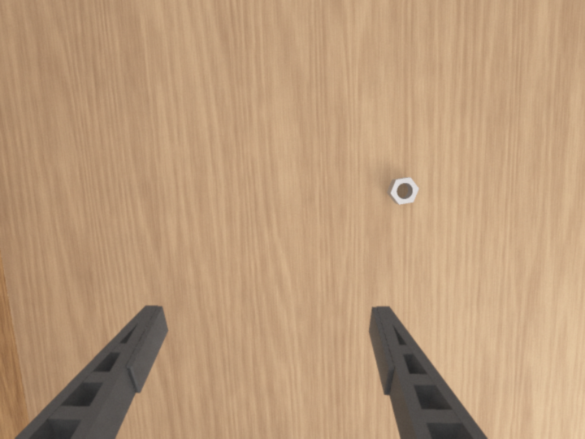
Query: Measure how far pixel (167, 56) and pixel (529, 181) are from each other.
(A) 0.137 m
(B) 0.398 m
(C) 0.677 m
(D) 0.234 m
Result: B
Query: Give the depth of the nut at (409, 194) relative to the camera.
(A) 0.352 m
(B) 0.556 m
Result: A
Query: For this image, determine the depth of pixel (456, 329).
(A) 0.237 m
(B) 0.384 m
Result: B
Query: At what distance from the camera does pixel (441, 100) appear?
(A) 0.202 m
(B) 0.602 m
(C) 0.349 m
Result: C
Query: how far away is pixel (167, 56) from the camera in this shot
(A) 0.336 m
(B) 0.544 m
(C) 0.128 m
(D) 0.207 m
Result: A
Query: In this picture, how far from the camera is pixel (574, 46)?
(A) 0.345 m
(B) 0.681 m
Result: A
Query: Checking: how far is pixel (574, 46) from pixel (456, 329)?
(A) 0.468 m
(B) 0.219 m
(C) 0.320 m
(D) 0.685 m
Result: C
